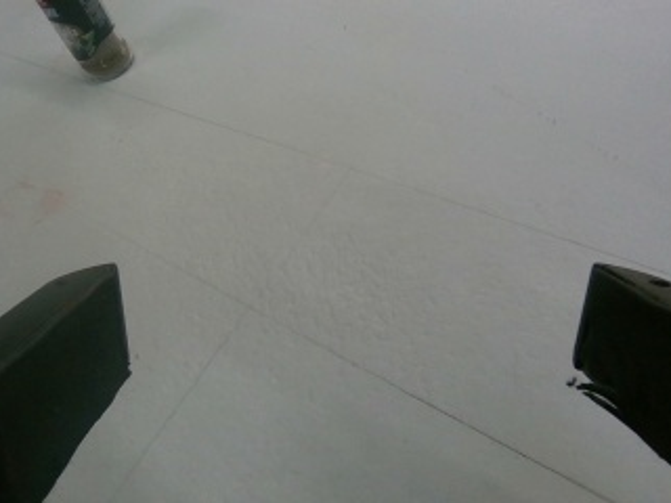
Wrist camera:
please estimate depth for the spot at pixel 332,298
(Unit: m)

0.203 m

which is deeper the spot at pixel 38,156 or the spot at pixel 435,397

the spot at pixel 38,156

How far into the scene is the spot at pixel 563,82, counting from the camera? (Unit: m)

0.259 m

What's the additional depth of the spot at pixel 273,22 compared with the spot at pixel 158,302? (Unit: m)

0.122 m

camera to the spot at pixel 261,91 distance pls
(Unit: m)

0.292 m

